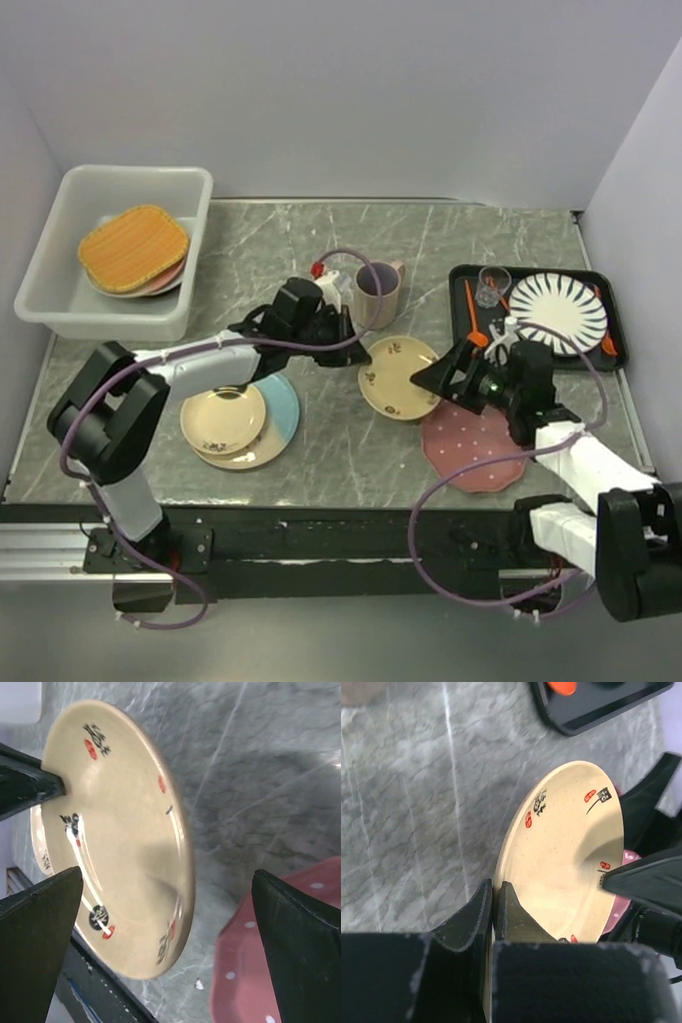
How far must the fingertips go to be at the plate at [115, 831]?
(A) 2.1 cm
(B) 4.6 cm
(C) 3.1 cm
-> B
